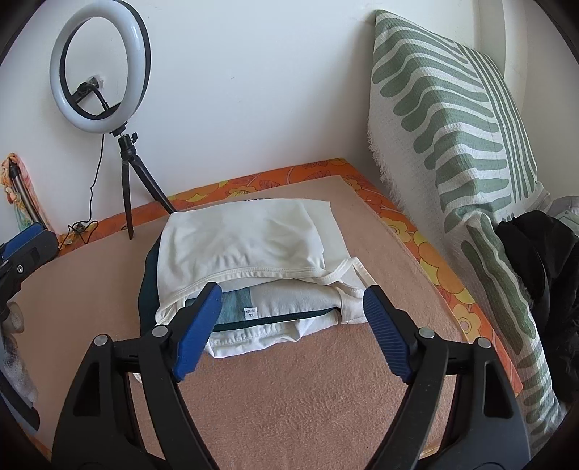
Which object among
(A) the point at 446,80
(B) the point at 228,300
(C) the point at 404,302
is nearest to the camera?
(B) the point at 228,300

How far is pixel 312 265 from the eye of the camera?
0.717 ft

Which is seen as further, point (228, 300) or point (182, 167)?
point (182, 167)

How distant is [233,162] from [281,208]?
0.800 feet

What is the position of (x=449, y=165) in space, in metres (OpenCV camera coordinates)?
(0.290, -0.115, 0.321)

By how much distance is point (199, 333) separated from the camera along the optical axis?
0.080 m

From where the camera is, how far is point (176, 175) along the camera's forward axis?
467mm

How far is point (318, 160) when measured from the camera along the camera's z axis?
1.841ft

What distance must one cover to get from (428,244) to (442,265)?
0.159 ft

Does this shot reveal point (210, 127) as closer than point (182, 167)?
Yes

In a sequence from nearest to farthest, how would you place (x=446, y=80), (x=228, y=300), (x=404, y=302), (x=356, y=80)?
(x=228, y=300) < (x=404, y=302) < (x=446, y=80) < (x=356, y=80)

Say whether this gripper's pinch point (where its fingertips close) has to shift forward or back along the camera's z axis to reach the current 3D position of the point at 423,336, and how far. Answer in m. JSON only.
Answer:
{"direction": "back", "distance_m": 0.063}

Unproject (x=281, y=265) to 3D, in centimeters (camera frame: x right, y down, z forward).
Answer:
(-1.1, 4.0, 23.6)

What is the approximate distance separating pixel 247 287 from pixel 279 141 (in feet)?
1.239

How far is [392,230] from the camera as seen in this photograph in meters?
0.359

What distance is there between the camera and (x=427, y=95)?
12.36 inches

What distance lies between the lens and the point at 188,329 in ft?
0.237

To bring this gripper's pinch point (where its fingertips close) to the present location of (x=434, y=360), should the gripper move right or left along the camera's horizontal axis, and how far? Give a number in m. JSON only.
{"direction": "right", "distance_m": 0.047}

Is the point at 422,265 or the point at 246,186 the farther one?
the point at 246,186

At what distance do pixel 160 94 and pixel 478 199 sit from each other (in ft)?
2.095

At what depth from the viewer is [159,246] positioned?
10.43 inches

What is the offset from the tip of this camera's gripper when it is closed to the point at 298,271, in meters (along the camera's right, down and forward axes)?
(0.007, 0.008, 0.094)

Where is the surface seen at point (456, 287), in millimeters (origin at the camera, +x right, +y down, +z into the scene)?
(254, 92, 263)

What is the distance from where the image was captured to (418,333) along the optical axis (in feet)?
0.222

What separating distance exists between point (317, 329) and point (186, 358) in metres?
0.194

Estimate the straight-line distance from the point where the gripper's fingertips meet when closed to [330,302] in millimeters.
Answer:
108

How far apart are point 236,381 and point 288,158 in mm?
481
